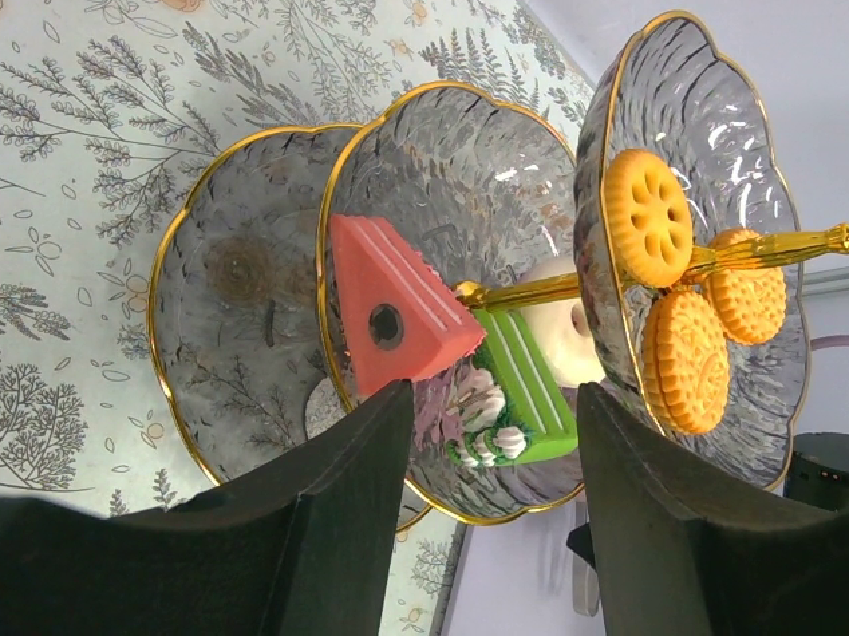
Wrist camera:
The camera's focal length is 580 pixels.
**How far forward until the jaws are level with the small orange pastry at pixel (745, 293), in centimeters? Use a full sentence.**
Along the gripper's pointing direction, the small orange pastry at pixel (745, 293) lies ahead of the fingertips by 6.9 cm.

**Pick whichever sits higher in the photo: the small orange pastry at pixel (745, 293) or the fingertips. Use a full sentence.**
In the photo, the small orange pastry at pixel (745, 293) appears higher than the fingertips.

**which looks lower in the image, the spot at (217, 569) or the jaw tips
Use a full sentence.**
In the image, the spot at (217, 569) appears lower than the jaw tips.

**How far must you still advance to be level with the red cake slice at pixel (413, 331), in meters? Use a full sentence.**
The forward distance from the fingertips along the approach axis to the red cake slice at pixel (413, 331) is 0.050 m.

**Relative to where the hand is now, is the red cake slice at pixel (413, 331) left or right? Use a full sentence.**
For alignment with the red cake slice at pixel (413, 331), the direction of travel is left.

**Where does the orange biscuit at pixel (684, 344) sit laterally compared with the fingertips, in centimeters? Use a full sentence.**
The lateral shift required before the jaws line up with the orange biscuit at pixel (684, 344) is 5.9 cm right.

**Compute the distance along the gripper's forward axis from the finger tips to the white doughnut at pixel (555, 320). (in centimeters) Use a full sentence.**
Only counting the approach direction, the white doughnut at pixel (555, 320) is forward of the fingertip plane by 10.0 cm.

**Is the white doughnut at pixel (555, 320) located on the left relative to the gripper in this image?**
no

